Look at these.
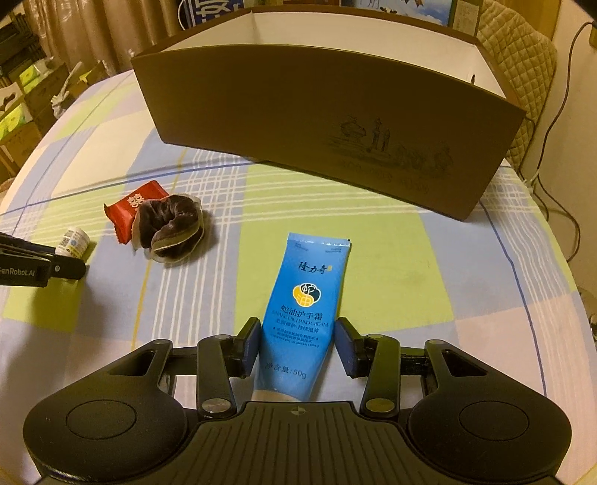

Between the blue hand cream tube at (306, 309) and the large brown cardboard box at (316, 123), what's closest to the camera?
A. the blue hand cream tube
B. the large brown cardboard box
A
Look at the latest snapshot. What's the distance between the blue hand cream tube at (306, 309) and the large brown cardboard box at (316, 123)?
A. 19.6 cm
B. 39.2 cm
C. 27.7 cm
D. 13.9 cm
D
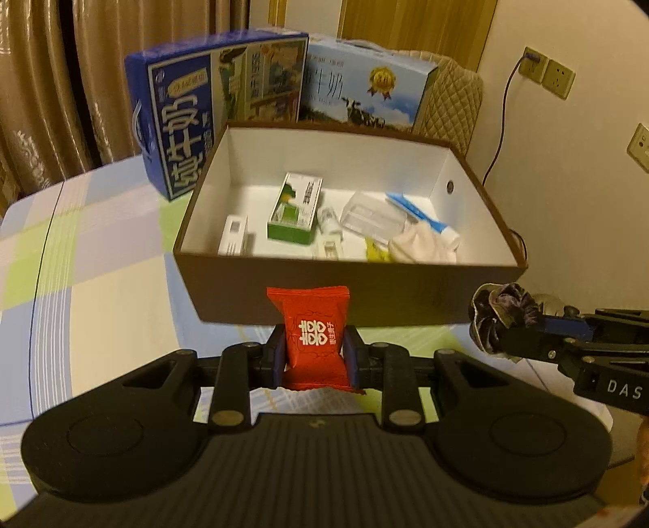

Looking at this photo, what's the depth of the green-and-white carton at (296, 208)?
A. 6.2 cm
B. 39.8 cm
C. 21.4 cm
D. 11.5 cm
B
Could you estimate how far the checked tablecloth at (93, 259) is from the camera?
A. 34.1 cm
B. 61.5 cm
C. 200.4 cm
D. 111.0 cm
A
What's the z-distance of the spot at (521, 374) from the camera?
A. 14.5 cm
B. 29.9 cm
B
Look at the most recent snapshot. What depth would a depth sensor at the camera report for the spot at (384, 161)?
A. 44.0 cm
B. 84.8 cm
A
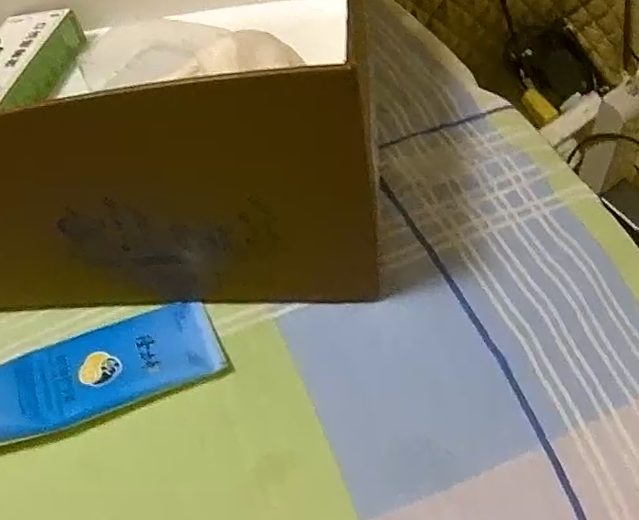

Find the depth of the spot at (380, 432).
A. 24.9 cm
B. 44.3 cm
A
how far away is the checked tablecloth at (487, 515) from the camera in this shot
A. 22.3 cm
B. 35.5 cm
A
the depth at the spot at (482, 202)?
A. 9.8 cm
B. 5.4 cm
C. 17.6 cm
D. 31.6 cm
D
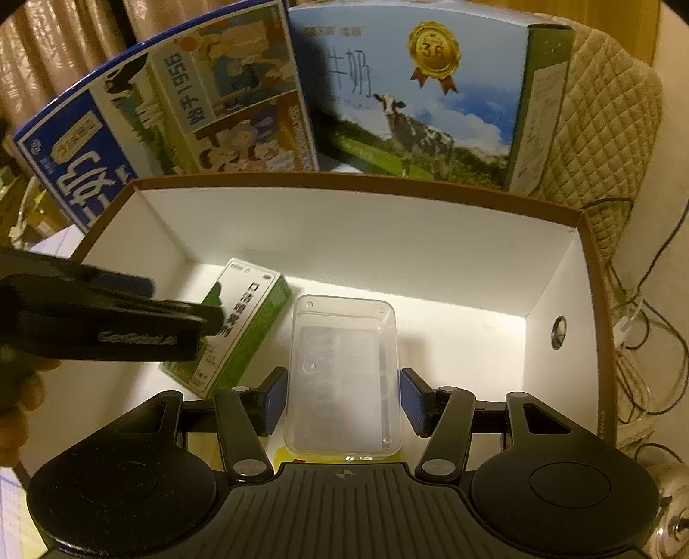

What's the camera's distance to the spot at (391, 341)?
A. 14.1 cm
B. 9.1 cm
A
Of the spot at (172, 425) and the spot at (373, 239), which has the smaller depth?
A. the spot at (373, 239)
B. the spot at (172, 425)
B
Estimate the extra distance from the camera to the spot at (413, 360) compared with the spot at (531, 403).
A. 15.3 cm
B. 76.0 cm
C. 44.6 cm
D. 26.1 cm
A
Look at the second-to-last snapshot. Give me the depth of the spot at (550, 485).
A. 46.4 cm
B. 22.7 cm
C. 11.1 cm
B
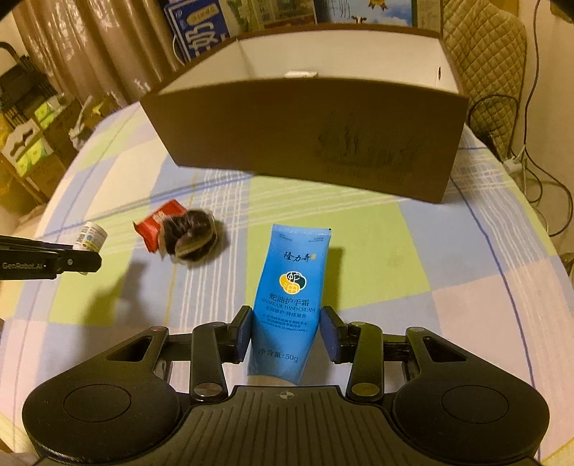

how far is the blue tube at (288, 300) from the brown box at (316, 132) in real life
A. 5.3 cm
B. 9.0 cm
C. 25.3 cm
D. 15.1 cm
D
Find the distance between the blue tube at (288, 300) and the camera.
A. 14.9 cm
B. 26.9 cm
A
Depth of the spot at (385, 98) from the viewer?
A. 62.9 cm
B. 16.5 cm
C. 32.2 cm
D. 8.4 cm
B
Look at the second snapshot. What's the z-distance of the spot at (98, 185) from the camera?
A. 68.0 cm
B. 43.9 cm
B
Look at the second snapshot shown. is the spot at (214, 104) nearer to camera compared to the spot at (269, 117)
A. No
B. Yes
B
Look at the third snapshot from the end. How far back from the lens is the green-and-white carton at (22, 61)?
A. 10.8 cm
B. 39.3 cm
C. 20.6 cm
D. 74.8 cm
B
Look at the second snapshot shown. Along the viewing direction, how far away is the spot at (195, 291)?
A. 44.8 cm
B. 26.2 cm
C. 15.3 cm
B
